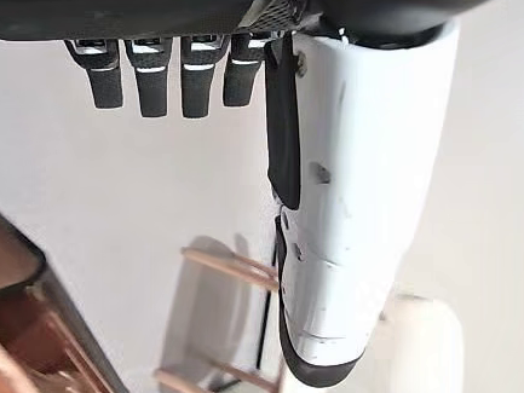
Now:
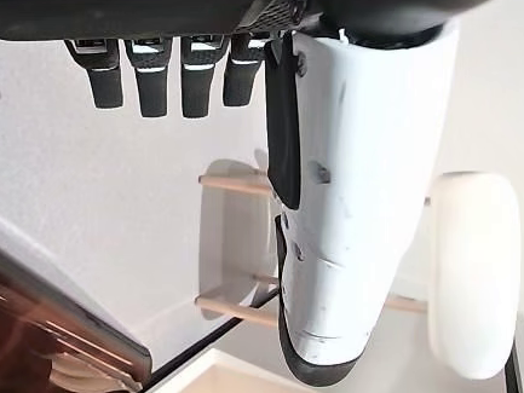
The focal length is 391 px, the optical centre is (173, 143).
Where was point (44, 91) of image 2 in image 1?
[76, 143]
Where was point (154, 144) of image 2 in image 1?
[151, 209]
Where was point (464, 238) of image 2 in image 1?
[413, 355]
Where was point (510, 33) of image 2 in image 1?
[468, 177]
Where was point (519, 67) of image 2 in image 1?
[474, 208]
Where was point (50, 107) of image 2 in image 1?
[77, 157]
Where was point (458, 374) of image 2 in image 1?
out of view
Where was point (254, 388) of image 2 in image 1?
out of view
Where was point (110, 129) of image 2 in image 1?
[119, 188]
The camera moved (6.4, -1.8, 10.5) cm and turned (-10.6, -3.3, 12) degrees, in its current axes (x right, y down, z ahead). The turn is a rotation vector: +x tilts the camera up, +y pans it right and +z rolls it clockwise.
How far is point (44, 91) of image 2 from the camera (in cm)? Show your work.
In image 1: (76, 143)
Lens distortion: small
Corrected for the turn = (76, 143) rotated by (10.6, 3.3, -12) degrees = (93, 89)
Disparity in x = 93 - 44 = 49 px
Pixels from centre = 93 - 173 = -80 px
Depth = (focal length * move right - pixels from centre * move ahead) / disparity = (391 * 6.4 - (-80) * 10.5) / 49 = (2502.4 - (-840)) / 49 = 3342.4 / 49 = 68.2 cm
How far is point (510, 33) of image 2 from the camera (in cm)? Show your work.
In image 1: (468, 177)
Lens distortion: small
Corrected for the turn = (468, 177) rotated by (10.6, 3.3, -12) degrees = (503, 36)
Disparity in x = 503 - 510 = -7 px, too small to triangulate
Estimated depth: about 118.5 cm
